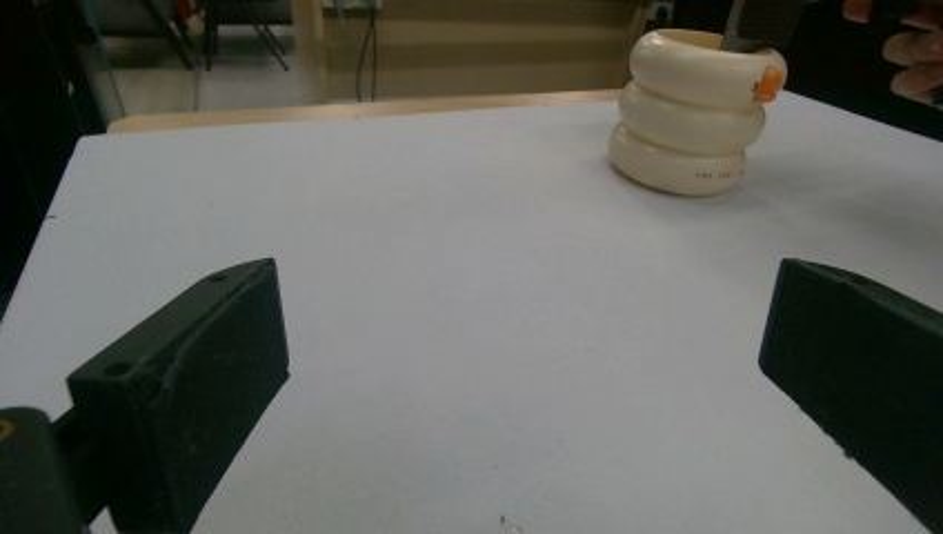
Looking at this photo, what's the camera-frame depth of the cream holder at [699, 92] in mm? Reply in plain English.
The z-distance from the camera to the cream holder at [699, 92] is 310 millimetres.
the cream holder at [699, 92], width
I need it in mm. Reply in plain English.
The real-world width of the cream holder at [699, 92] is close to 96 millimetres.
